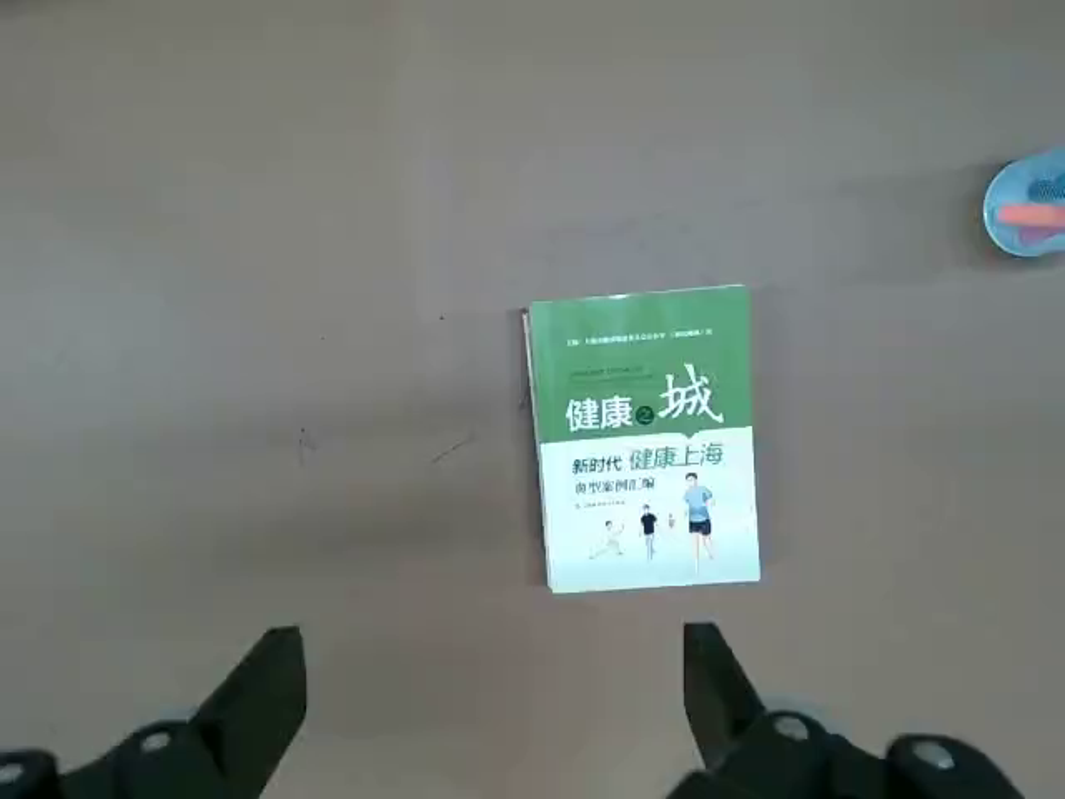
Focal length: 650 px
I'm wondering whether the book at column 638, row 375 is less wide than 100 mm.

nope

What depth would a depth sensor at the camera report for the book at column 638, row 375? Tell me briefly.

It's about 512 mm away.

